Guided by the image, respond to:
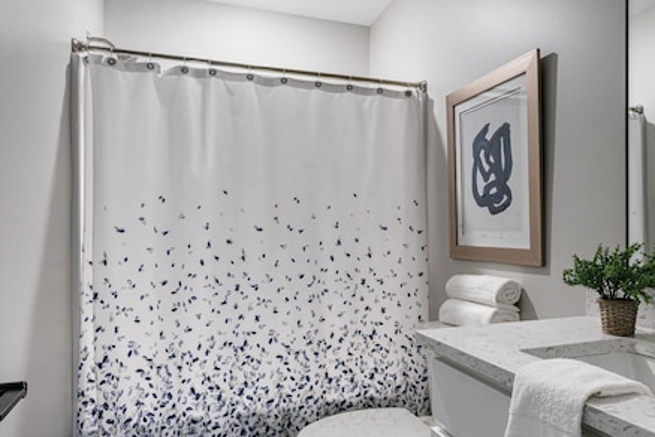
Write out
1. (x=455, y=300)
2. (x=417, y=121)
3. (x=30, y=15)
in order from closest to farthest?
(x=30, y=15), (x=455, y=300), (x=417, y=121)

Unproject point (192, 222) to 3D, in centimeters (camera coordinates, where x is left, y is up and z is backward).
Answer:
(55, -2, -210)

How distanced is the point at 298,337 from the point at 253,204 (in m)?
0.62

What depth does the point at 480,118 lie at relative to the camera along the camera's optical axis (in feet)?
6.36

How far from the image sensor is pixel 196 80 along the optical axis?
2.16 metres

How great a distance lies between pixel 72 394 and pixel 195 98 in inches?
50.5

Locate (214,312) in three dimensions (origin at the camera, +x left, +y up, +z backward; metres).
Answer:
(0.47, -0.39, -2.10)

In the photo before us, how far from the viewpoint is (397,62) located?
278 cm

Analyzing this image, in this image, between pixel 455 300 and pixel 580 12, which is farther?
pixel 455 300

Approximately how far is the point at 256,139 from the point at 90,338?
1.03 metres

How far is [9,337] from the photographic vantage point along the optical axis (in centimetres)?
137

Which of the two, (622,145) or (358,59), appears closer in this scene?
(622,145)

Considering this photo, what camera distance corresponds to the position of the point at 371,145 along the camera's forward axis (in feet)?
7.61

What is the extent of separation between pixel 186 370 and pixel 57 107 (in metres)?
1.10

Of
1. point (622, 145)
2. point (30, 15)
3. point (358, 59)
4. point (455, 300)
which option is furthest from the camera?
point (358, 59)

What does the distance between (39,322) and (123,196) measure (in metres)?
0.58

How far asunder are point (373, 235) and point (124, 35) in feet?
5.86

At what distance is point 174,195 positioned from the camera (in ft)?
6.87

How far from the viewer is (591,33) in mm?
1374

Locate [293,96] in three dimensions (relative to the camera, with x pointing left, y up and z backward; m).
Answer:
(0.14, 0.55, -2.25)

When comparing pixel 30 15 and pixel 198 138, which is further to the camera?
pixel 198 138

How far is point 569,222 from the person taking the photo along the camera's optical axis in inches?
57.7

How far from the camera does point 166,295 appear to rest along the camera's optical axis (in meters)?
2.06
